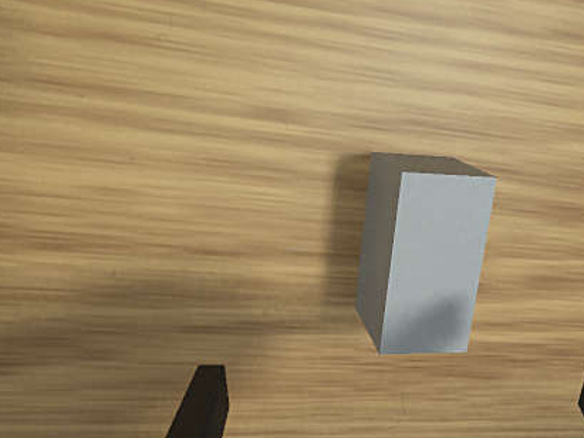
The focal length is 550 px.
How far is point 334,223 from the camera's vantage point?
20.4 centimetres

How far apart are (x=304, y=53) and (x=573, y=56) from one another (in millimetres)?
102

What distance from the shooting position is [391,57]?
18.9 centimetres

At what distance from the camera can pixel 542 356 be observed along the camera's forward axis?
0.233m

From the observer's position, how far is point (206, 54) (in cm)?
18.3

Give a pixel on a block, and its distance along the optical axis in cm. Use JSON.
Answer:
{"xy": [422, 252], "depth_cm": 17.1}

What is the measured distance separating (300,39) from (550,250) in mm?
132

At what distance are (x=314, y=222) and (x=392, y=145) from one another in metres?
0.040

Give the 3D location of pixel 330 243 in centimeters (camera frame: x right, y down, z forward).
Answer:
(1.5, 0.9, 20.6)

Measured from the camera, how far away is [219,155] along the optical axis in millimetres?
192

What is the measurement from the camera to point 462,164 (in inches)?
7.37

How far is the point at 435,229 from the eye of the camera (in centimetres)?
16.9

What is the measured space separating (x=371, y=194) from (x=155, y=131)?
0.077m

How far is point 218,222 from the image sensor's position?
0.199 metres

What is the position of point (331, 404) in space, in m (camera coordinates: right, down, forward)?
(0.017, 0.077, 0.226)
